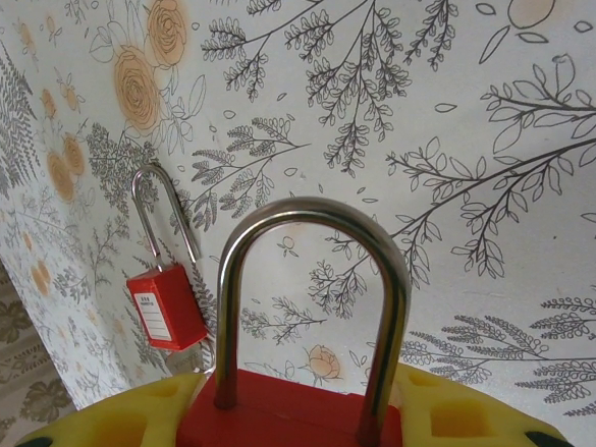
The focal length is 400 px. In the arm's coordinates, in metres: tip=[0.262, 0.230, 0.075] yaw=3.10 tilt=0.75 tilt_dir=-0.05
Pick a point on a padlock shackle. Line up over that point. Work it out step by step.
Padlock shackle: at (331, 213)
Spot straight below the gripper: (409, 284)
Gap right in the picture: about 0.014 m (as if seen from straight overhead; perspective puts the point's pixel left of the landing spot)
Gap up in the picture: about 0.050 m
Picture right, in the arm's axes = (cos(yaw), sin(yaw)) = (cos(3.10), sin(3.10)) = (-0.999, 0.042)
Picture up, in the arm's axes = (-sin(yaw), cos(yaw)) = (-0.042, -0.999)
Move = gap right * picture right + gap up * picture up = 0.014 * (-0.999, 0.042) + 0.050 * (-0.042, -0.999) = (-0.016, -0.049) m
Goal = tip + move = (0.262, 0.230) + (-0.016, -0.049) = (0.246, 0.181) m
Length of the move = sqrt((-0.016)^2 + (-0.049)^2) = 0.052 m
Lined up before the move (within 0.02 m)? 0.052 >= 0.02, so no
